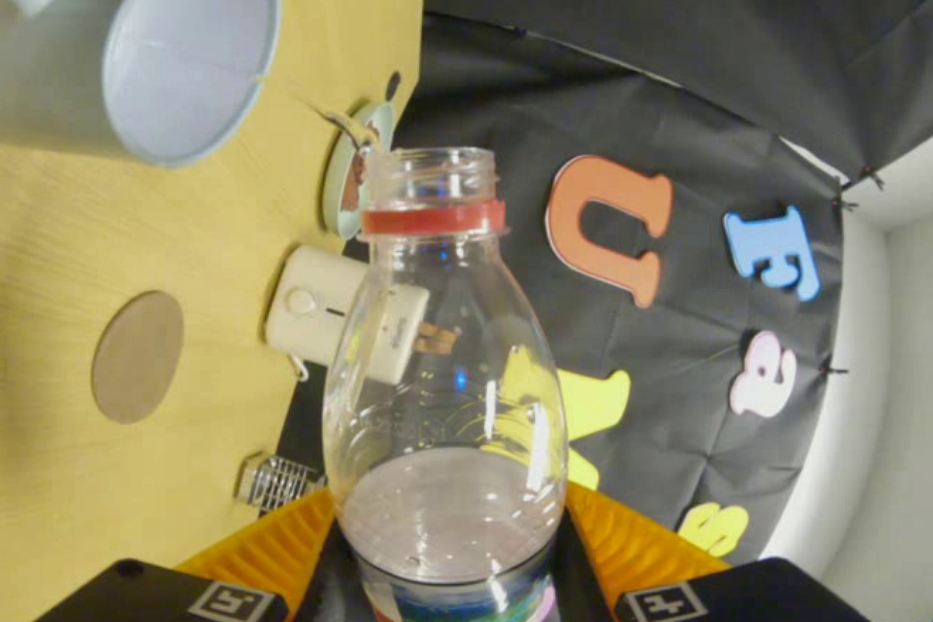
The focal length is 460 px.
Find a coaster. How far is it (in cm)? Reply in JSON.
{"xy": [138, 354], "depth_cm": 29.5}
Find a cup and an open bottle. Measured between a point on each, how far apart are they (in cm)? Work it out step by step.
Cup: pixel (118, 54), depth ≈ 8.0 cm
Open bottle: pixel (446, 408), depth ≈ 9.5 cm
Difference across the image ≈ 13.0 cm
Depth difference = 9.5 − 8.0 = 1.5 cm
Distance = √(difference across the image² + depth difference²) = √(13.0² + 1.5²) = 13.1 cm
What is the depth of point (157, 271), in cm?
29.8
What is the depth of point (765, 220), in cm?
105.5
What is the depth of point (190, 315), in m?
0.369
